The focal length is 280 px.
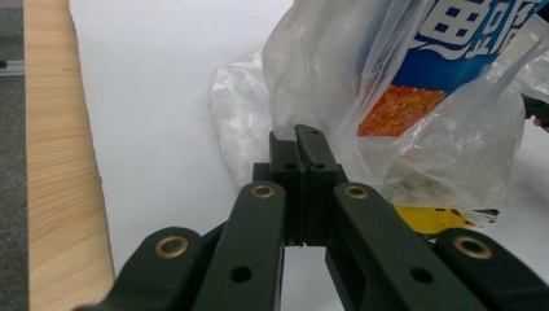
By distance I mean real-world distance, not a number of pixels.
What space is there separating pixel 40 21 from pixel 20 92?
0.893 m

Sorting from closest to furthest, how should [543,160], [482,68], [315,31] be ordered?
[315,31] → [482,68] → [543,160]

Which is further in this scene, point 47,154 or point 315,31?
point 47,154

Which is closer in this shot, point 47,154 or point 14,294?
point 47,154

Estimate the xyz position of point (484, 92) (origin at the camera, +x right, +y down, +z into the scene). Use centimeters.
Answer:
(11.3, -3.4, 14.9)

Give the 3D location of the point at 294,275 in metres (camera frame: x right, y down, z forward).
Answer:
(0.013, 0.079, 0.186)

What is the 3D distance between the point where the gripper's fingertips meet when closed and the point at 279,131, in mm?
21

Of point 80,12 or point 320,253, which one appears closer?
point 320,253

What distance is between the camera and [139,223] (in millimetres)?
178

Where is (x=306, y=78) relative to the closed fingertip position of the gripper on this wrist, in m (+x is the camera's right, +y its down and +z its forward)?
(0.004, -0.035, 0.010)

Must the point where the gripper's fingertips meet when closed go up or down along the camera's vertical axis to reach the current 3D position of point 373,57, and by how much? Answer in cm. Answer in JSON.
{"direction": "up", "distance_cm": 4.1}

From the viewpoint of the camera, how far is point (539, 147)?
15.68 inches

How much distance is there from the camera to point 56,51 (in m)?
0.269

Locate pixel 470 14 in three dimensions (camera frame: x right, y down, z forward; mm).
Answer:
(85, -61, 121)

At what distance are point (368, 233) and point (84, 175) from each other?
215 millimetres

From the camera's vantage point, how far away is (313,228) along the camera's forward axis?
89 mm

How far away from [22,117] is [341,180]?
1.152 meters

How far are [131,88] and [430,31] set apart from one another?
0.752 ft

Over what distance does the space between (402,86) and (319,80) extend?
0.180 ft

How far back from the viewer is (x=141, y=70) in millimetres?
262

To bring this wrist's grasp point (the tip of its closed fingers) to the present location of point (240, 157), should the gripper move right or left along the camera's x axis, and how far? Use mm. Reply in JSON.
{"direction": "left", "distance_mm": 37}

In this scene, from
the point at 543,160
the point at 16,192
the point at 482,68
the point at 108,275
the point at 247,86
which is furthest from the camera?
the point at 16,192

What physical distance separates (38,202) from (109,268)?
6.7 centimetres

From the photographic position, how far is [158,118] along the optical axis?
233mm

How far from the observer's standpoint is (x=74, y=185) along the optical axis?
19.8cm

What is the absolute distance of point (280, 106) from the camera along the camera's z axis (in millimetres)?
129

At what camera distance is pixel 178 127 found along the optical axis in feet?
0.765
